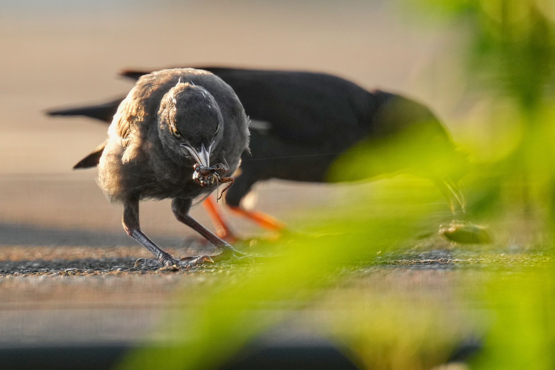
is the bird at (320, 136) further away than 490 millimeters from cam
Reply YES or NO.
YES

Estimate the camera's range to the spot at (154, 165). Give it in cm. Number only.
52

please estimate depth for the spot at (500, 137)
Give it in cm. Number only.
27

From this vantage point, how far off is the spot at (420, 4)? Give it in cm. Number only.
27

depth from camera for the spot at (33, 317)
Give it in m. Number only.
0.38

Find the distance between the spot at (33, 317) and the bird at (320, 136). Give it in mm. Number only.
287

